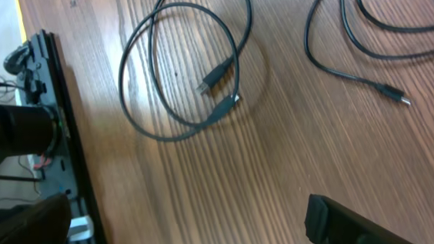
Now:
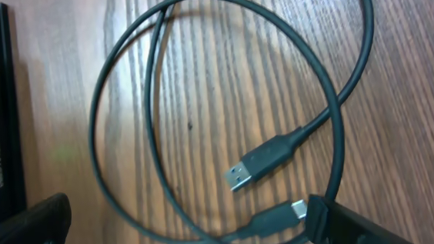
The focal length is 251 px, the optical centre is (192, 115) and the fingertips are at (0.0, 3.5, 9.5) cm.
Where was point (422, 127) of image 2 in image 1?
[278, 45]
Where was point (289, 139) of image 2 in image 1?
[223, 64]
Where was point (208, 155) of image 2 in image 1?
[187, 86]
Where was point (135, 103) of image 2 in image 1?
[144, 70]
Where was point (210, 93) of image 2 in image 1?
[183, 54]
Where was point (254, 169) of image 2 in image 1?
[209, 82]
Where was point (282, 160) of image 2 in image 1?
[221, 75]
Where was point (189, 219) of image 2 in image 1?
[182, 120]
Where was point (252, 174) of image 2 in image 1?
[209, 84]
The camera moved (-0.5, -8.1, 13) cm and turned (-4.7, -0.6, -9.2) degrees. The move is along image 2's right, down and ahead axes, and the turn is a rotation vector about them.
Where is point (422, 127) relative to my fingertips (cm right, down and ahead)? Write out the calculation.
Match in image 1: (278, 45)
Lens distortion: small
Without the rotation = (278, 45) rotated by (4.7, 0.6, 9.2) degrees = (295, 37)
Parallax in x = 295 - 422 = -127 px
Pixels from centre = 295 - 192 = 103 px
Depth = (focal length * move right - pixels from centre * move ahead) / parallax = (251 * (-0.5) - 103 * 13) / (-127) = (-125.5 - 1339) / (-127) = -1464.5 / (-127) = 11.5 cm
Right of the camera: about 10.7 cm
Down from the camera: about 0.5 cm
From the fingertips = (right, down, depth) - fingertips = (10.7, 0.5, 11.5) - (0.0, 3.5, 9.5) = (10.7, -3.0, 2.0) cm
Between the fingers? no
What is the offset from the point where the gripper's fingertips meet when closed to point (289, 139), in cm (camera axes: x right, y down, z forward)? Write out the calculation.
Match in image 1: (223, 64)
Lens distortion: small
Without the rotation = (223, 64) rotated by (4.7, 0.6, 9.2) degrees = (236, 48)
Parallax in y = 48 - 139 = -91 px
Pixels from centre = 48 - 115 = -67 px
Depth = (focal length * move down - pixels from centre * move ahead) / parallax = (251 * (-8.1) - (-67) * 13) / (-91) = (-2033.1 - (-871)) / (-91) = -1162.1 / (-91) = 12.8 cm
Right of the camera = (x - centre x) * depth / focal length = (289 - 192) * 12.8 / 251 = 4.9 cm
Down from the camera = (y - centre y) * depth / focal length = (139 - 115) * 12.8 / 251 = 1.2 cm
From the fingertips = (right, down, depth) - fingertips = (4.9, 1.2, 12.8) - (0.0, 3.5, 9.5) = (4.9, -2.3, 3.3) cm
Between the fingers? no
